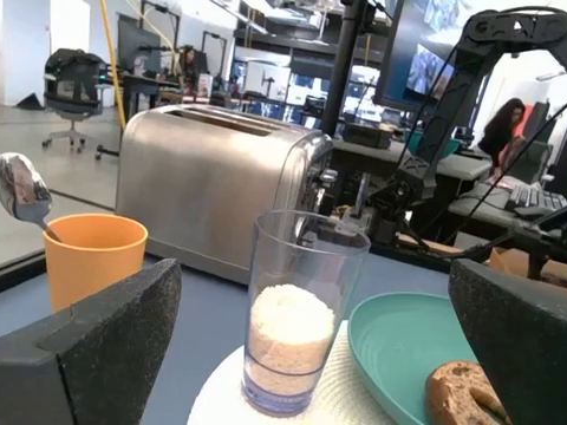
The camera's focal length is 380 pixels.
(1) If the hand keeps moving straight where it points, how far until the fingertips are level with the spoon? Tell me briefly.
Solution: 6.8 inches or so.
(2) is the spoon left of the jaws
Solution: Yes.
